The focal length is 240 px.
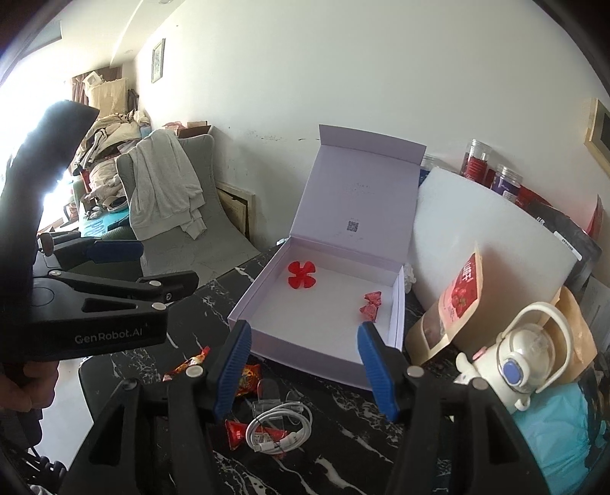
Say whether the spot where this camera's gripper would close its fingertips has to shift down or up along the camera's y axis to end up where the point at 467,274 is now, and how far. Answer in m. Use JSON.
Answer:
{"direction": "up", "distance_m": 0.022}

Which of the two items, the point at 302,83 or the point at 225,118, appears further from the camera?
the point at 225,118

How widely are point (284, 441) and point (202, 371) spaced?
7.79 inches

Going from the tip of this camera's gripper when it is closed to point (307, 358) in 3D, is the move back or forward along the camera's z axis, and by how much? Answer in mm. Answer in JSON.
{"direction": "forward", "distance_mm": 140}

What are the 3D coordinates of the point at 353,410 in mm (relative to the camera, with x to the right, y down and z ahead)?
(62, 185, 249)

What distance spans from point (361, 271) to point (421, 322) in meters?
0.164

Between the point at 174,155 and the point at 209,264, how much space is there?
47.7 centimetres

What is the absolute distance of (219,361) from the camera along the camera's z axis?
8.2cm

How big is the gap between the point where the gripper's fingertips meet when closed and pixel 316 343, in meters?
0.216

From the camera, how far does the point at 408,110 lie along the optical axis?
1.462 ft

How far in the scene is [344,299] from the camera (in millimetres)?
399

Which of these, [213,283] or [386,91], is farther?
[386,91]

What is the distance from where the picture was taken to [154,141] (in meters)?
0.704

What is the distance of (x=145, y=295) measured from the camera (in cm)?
10.0

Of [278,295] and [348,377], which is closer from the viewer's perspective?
[348,377]

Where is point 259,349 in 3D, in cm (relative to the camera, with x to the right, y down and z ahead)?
(-6.0, 11.6, 29.7)

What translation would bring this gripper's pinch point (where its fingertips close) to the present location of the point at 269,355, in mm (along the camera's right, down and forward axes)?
(-48, 89, 169)

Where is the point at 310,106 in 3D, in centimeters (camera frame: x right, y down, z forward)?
(2.0, -49.4, 61.5)

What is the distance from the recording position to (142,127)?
1545mm

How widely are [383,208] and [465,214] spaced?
0.523 feet

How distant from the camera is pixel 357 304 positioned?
0.394 meters

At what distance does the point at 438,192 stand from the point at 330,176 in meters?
0.217

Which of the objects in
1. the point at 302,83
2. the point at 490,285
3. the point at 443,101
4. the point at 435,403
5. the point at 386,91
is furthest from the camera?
the point at 302,83

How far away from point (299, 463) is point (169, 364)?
21.7 centimetres

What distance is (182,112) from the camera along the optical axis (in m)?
1.107

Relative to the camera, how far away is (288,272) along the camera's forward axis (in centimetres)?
44.2

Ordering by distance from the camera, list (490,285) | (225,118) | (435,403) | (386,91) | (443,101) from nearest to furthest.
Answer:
(435,403) < (490,285) < (443,101) < (386,91) < (225,118)
